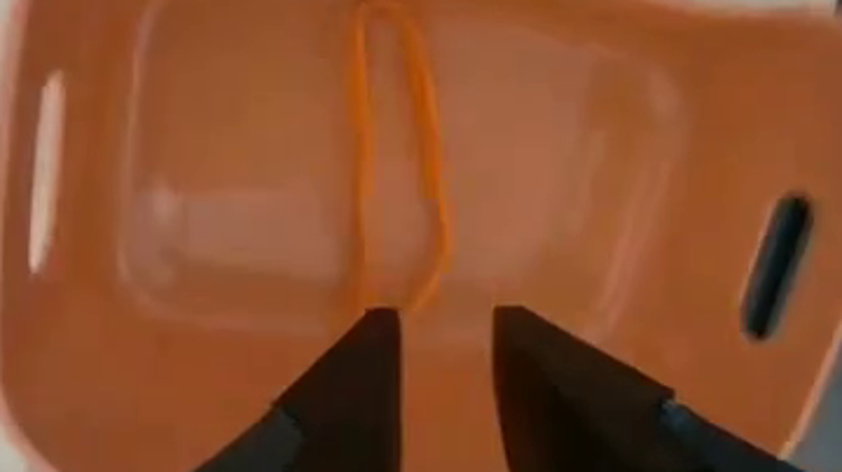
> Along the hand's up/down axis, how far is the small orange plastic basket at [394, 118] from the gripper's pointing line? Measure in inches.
Up 0.7in
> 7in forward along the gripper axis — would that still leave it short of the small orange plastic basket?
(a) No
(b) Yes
a
